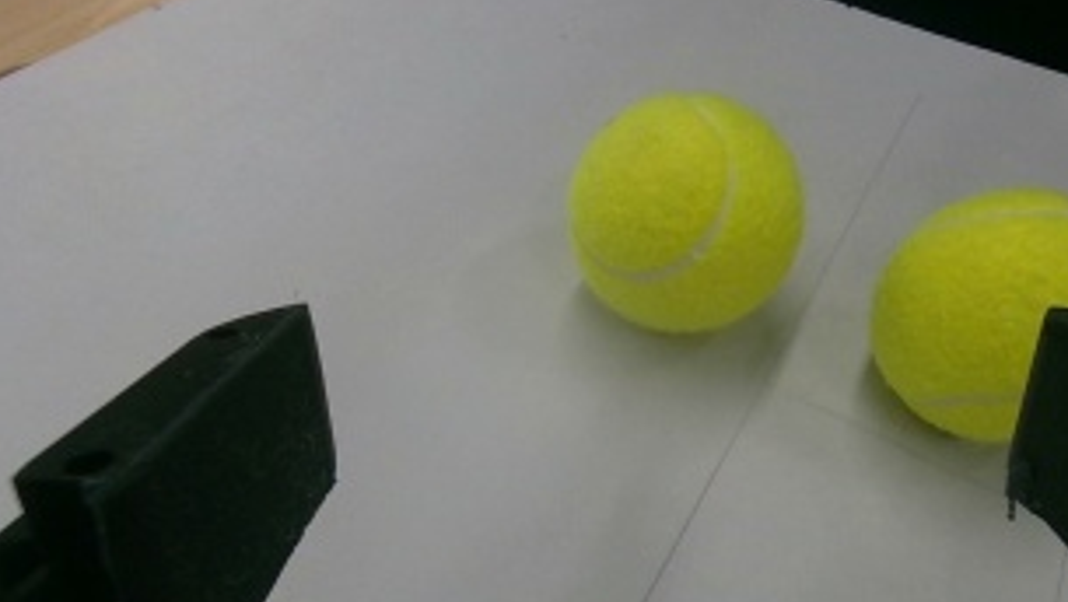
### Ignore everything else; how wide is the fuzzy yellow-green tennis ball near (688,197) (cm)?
The span of the fuzzy yellow-green tennis ball near (688,197) from edge to edge is 6 cm.

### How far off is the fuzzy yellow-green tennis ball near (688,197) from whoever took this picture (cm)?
Relative to the camera, the fuzzy yellow-green tennis ball near (688,197) sits at a depth of 19 cm.

